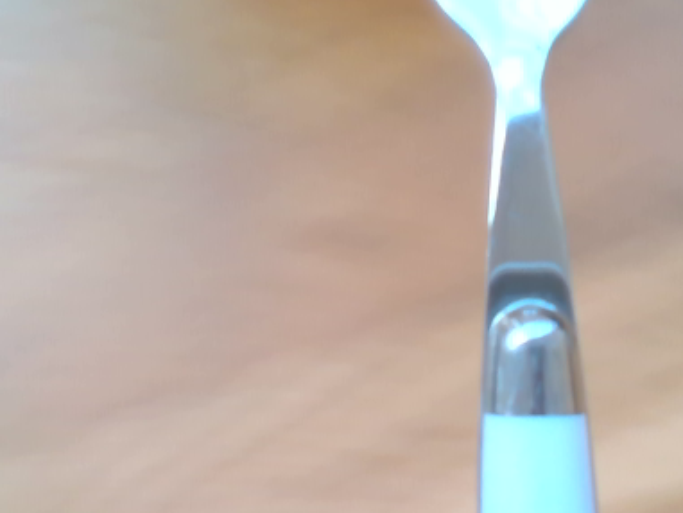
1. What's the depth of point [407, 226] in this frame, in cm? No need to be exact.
25 cm or so.
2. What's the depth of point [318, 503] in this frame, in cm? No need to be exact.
Somewhere near 25 cm.
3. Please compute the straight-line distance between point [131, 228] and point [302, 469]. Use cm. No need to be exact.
Just about 7 cm.
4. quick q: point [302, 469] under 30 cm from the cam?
Yes.
